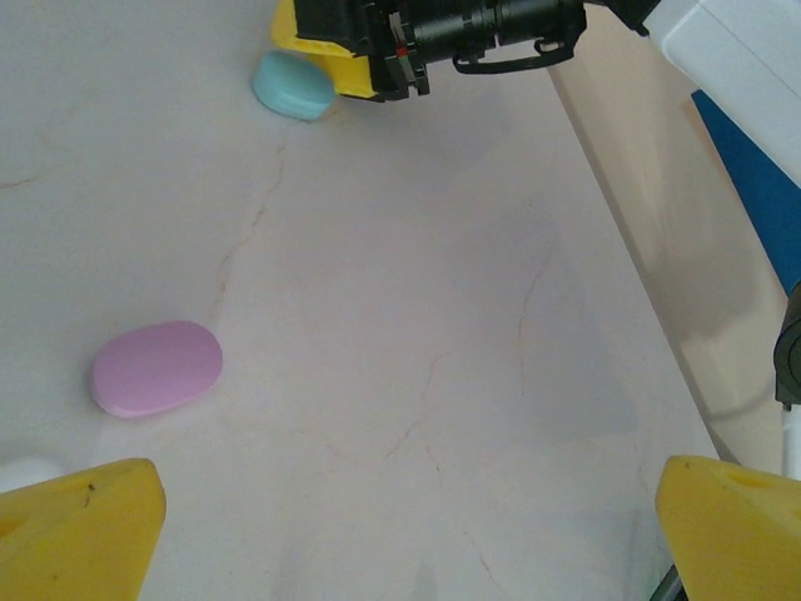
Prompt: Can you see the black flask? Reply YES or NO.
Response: NO

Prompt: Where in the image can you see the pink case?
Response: (157, 368)

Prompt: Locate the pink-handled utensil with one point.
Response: I can't see the pink-handled utensil here.

